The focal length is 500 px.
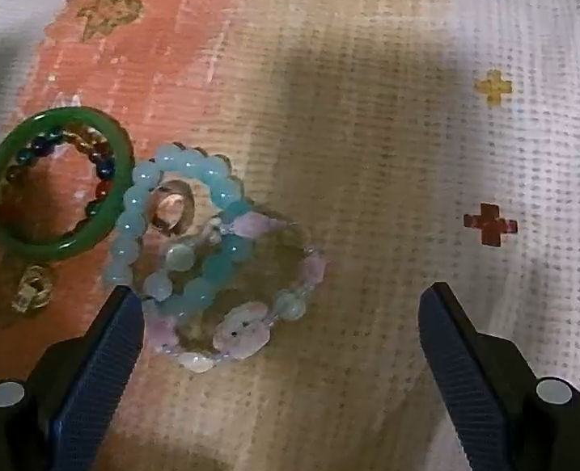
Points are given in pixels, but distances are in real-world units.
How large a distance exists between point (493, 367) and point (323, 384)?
84 mm

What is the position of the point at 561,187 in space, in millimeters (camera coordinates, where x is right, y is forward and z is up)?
(100, 164, 15)

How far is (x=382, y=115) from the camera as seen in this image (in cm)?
18.8

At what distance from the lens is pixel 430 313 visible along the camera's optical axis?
4.49 inches

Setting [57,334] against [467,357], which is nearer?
[467,357]

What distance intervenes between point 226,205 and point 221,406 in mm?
75

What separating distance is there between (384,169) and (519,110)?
60 mm

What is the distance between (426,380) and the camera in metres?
0.15

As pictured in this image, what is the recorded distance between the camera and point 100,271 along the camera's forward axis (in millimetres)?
191

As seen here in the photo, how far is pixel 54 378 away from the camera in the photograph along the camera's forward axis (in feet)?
0.27

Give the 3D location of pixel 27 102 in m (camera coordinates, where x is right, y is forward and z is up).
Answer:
(-0.136, 0.226, 0.066)

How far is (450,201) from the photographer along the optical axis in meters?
0.17

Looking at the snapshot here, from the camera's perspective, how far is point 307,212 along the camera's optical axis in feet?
0.60

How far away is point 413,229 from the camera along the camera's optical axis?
17.2 centimetres

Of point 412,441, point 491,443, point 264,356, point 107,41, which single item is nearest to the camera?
point 491,443

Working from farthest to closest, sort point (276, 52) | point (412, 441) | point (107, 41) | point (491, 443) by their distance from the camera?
point (107, 41)
point (276, 52)
point (412, 441)
point (491, 443)

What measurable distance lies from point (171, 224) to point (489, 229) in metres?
0.12

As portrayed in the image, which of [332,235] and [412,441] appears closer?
[412,441]

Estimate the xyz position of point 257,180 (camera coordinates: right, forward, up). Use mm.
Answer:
(-12, 189, 21)

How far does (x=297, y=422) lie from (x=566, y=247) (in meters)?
0.11

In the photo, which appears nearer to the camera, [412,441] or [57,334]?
[412,441]

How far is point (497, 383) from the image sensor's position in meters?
0.08

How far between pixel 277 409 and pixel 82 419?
91mm
